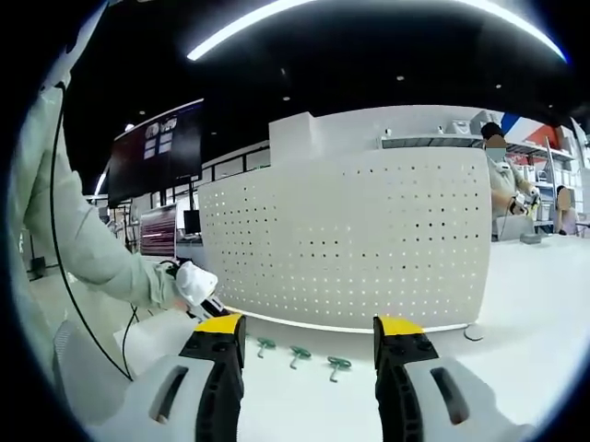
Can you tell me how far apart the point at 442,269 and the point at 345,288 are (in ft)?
0.647

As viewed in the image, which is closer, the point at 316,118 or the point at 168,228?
the point at 168,228

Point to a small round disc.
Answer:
(472, 331)

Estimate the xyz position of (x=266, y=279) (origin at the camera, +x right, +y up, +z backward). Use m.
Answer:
(-0.089, -0.124, -0.441)

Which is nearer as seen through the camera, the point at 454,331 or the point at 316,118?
the point at 454,331

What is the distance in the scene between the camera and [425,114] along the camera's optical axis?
2.135 metres

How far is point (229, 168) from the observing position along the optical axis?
4191 mm

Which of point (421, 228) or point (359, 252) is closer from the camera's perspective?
point (421, 228)

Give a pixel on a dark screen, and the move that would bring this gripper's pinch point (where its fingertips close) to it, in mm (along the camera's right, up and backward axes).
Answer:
(157, 152), offset (-614, 359, -458)

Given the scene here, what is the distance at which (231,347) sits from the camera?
70mm

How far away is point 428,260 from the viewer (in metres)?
0.305

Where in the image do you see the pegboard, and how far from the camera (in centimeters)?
[359, 239], 35.0 centimeters

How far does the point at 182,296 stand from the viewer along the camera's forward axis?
288 mm

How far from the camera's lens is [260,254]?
1.445ft

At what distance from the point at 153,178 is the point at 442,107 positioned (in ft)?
11.281

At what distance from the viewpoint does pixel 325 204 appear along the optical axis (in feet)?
1.203

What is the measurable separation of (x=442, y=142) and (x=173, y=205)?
112.04 inches

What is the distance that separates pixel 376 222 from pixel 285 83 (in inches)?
105.08

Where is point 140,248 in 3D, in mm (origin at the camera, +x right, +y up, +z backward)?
(-818, -107, -713)

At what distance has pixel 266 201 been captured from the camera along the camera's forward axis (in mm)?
415
